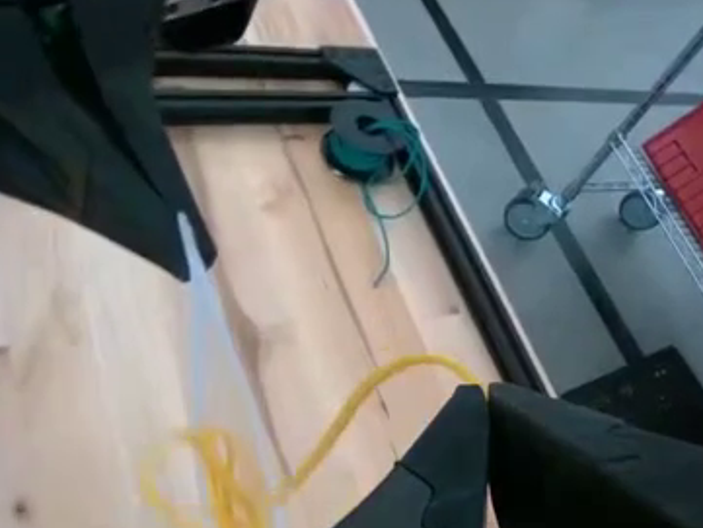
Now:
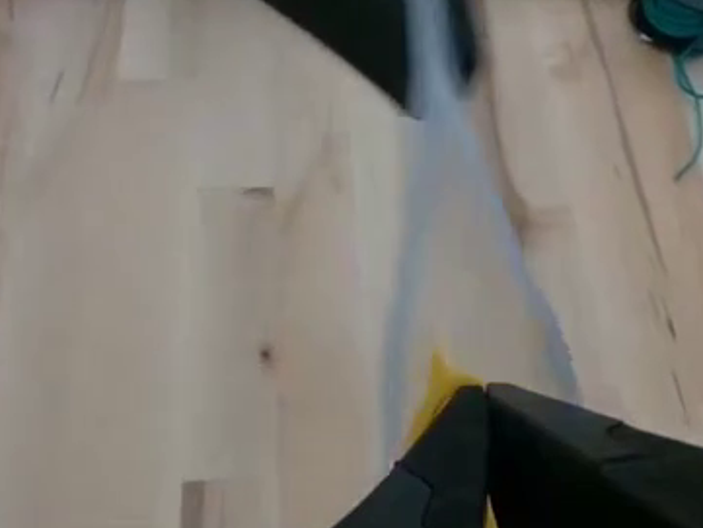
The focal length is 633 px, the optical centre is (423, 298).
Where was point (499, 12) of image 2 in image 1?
[211, 160]
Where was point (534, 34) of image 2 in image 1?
[243, 176]
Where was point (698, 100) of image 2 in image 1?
[382, 220]
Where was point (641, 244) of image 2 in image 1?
[353, 344]
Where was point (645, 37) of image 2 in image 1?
[337, 172]
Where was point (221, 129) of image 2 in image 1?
out of view
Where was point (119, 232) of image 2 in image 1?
out of view
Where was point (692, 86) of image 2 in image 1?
[377, 209]
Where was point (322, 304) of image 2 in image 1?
[73, 450]
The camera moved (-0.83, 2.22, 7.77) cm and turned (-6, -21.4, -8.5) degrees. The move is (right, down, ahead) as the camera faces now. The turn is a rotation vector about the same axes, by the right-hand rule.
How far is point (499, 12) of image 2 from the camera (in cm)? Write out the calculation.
Match in image 1: (211, 160)
Lens distortion: small
Corrected for the turn = (211, 160) rotated by (6, 21.4, 8.5) degrees = (479, 84)
Disparity in y = 84 - 12 = 72 px
Pixels from centre = 84 - 298 = -214 px
Depth = (focal length × move down - pixels from centre × move ahead) / disparity = (633 × 2.22 - (-214) × 7.77) / 72 = (1405.26 - (-1662.78)) / 72 = 3068.04 / 72 = 42.6 cm
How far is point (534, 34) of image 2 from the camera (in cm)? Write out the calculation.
Match in image 1: (243, 176)
Lens distortion: small
Corrected for the turn = (243, 176) rotated by (6, 21.4, 8.5) degrees = (507, 102)
Disparity in y = 102 - 34 = 68 px
Pixels from centre = 102 - 298 = -196 px
Depth = (focal length × move down - pixels from centre × move ahead) / disparity = (633 × 2.22 - (-196) × 7.77) / 68 = (1405.26 - (-1522.92)) / 68 = 2928.18 / 68 = 43.1 cm
